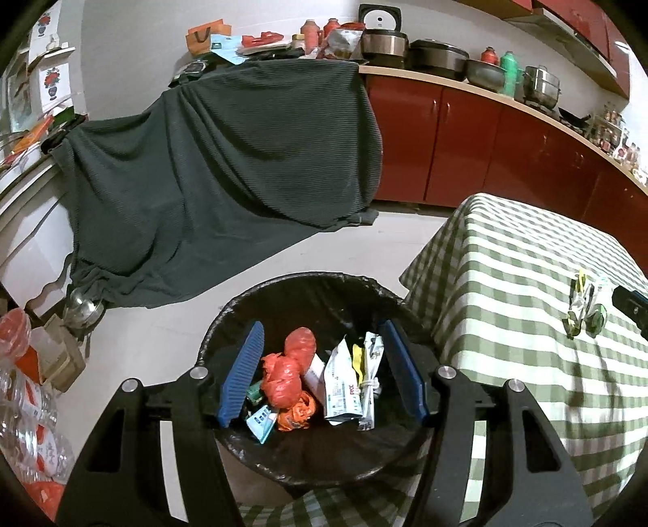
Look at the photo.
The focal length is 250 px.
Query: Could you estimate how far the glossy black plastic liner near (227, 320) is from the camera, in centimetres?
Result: 24.2 centimetres.
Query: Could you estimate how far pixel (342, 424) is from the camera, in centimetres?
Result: 22.9 centimetres.
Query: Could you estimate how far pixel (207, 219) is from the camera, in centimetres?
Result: 119.2 centimetres.
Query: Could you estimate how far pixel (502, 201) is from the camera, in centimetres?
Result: 35.5 centimetres.
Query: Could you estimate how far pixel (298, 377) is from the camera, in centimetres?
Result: 25.2 centimetres.
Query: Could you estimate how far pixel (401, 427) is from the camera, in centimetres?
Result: 18.8 centimetres.
